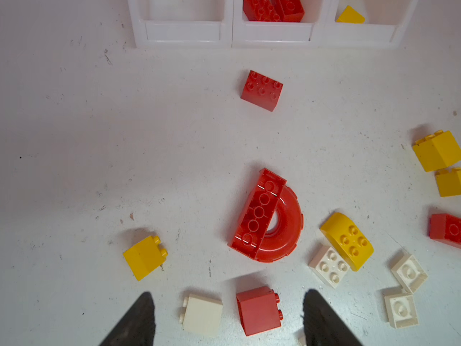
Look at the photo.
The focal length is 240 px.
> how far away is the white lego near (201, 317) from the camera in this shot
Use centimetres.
Depth: 25.8 centimetres.
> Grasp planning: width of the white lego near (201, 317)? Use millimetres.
Approximately 39 millimetres.
